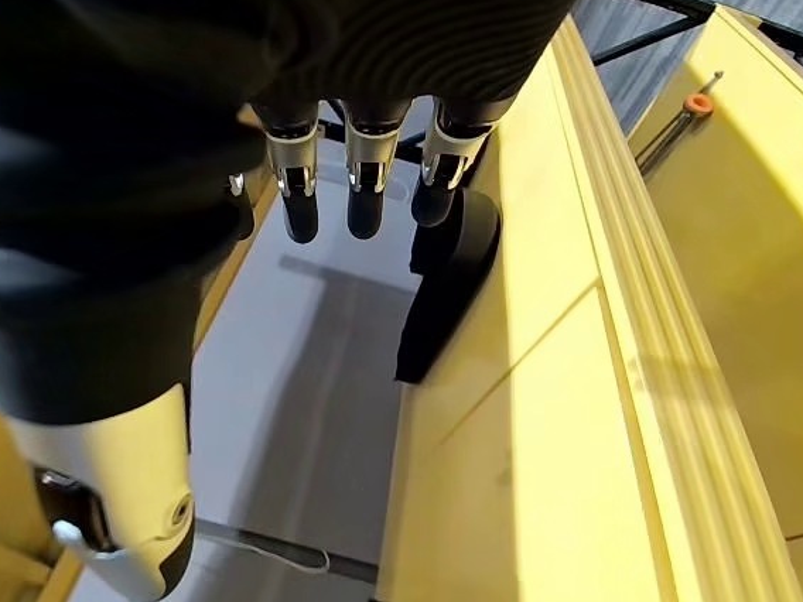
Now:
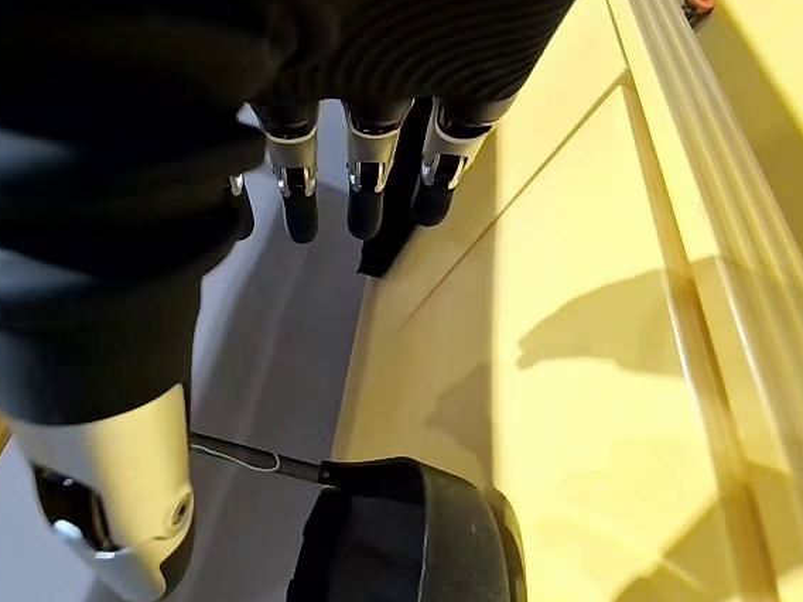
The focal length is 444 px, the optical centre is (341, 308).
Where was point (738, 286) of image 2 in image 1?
[678, 473]
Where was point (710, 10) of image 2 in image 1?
[709, 113]
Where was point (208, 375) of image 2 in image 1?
[257, 467]
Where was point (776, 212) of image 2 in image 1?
[722, 391]
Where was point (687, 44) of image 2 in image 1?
[648, 229]
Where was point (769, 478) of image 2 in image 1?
out of view
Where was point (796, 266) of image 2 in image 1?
[737, 444]
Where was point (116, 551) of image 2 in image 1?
on the gripper
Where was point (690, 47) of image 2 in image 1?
[650, 231]
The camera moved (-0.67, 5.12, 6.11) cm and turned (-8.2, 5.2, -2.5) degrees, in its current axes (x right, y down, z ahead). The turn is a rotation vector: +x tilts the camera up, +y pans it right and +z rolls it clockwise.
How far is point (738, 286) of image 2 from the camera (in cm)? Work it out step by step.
Same point in image 1: (678, 473)
Lens distortion: small
Corrected for the turn = (678, 473) rotated by (8.2, -5.2, 2.5) degrees = (601, 409)
Parallax in x = 601 − 738 = -137 px
Pixels from centre = 601 − 341 = 260 px
Depth = (focal length × move right − pixels from centre × move ahead) ÷ parallax = (444 × (-0.67) − 260 × 6.11) ÷ (-137) = (-297.48 − 1588.6) ÷ (-137) = -1886.08 ÷ (-137) = 13.8 cm
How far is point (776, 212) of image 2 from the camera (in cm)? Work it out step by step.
Same point in image 1: (722, 391)
Lens distortion: small
Corrected for the turn = (722, 391) rotated by (8.2, -5.2, 2.5) degrees = (649, 337)
Parallax in x = 649 − 776 = -127 px
Pixels from centre = 649 − 341 = 308 px
Depth = (focal length × move right − pixels from centre × move ahead) ÷ parallax = (444 × (-0.67) − 308 × 6.11) ÷ (-127) = (-297.48 − 1881.88) ÷ (-127) = -2179.36 ÷ (-127) = 17.2 cm
